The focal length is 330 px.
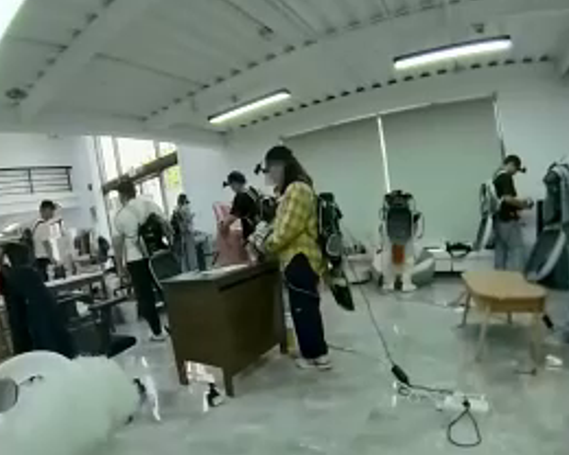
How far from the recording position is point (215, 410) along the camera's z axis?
1.604 m

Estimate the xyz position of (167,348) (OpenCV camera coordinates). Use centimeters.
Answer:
(-103.9, 106.8, 268.6)

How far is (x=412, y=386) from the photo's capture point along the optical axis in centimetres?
174.6

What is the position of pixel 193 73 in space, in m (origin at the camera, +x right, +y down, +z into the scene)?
(-0.939, -1.751, 3.603)

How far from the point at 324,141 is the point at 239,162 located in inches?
58.90

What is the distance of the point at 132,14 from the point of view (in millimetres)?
2113

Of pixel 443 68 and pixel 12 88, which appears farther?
pixel 443 68

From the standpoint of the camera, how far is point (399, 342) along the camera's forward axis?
96.34 inches

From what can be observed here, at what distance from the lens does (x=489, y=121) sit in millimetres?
4528

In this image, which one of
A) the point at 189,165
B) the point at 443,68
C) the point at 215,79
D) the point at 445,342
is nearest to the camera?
the point at 445,342

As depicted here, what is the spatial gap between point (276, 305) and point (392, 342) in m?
0.967

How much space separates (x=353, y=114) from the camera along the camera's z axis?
5.135 meters

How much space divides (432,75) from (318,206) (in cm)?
370.8

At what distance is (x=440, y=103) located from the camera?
480.6 centimetres

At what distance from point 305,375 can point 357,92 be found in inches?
171.72

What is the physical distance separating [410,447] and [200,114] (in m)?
4.859

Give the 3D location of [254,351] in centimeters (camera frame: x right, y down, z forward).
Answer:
(-17.5, 78.5, 201.3)

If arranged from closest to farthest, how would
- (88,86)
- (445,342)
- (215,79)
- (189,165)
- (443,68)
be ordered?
(445,342)
(88,86)
(215,79)
(443,68)
(189,165)

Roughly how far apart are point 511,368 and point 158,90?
4.283 m

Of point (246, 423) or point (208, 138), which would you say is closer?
point (246, 423)

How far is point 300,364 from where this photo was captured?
2.120 meters

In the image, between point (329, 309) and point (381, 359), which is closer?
point (381, 359)

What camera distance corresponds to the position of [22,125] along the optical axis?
120.75 inches
